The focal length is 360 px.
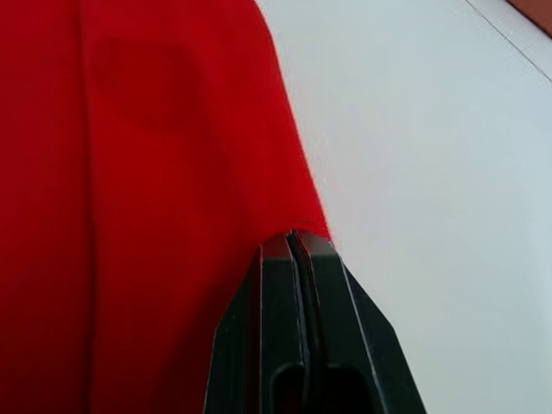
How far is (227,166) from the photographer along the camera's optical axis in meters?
0.106

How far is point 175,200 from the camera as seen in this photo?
10.0cm

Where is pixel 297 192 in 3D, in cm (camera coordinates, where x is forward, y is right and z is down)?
(10.7, 0.6, -0.4)

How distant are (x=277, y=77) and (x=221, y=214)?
0.199 feet

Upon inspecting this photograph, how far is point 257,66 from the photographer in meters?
0.129

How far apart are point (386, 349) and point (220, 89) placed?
92 millimetres

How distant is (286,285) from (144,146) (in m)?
0.065

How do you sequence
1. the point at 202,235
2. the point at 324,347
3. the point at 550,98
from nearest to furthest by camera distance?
the point at 324,347, the point at 202,235, the point at 550,98

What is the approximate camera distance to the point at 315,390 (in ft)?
0.189

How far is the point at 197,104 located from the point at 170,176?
2.6 cm

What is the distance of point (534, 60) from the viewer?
10.08 inches

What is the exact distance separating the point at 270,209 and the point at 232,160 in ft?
0.061

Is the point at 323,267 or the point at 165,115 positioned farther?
the point at 165,115

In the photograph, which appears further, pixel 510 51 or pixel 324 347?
pixel 510 51

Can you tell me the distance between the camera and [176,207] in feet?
0.325

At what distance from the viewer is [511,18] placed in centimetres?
28.6

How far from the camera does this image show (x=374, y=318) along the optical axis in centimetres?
6.2

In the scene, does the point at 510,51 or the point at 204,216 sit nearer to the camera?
the point at 204,216

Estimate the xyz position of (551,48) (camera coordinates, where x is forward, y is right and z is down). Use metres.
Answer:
(0.276, 0.210, -0.121)

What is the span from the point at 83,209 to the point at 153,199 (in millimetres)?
18

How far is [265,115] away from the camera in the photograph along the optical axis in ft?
0.384

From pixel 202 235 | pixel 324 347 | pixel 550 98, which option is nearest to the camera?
pixel 324 347

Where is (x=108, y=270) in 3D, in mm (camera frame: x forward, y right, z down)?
(88, -41, 16)
